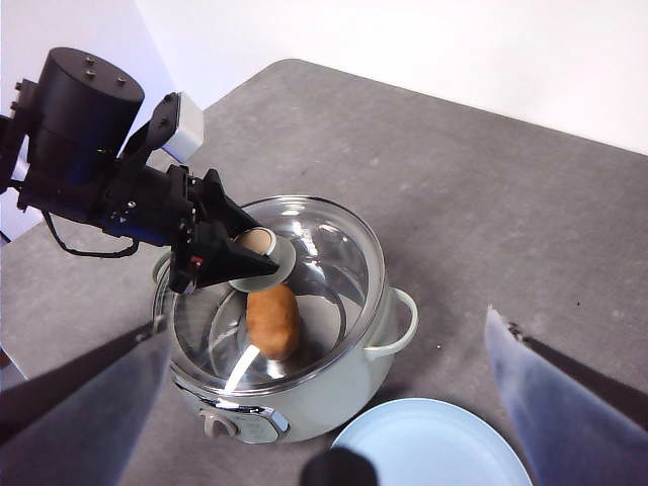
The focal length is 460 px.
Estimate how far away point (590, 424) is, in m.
0.087
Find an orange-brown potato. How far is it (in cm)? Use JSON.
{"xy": [274, 319], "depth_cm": 46.5}
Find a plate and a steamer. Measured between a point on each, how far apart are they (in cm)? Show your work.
Plate: at (430, 446), depth ≈ 45.5 cm
Steamer: at (334, 389), depth ≈ 41.9 cm
Difference in the image plane ≈ 11.7 cm
Depth difference = 45.5 − 41.9 = 3.6 cm
Total distance = √(difference in the image plane² + depth difference²) = √(11.7² + 3.6²) = 12.2 cm
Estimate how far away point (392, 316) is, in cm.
44.1
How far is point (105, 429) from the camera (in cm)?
9.5
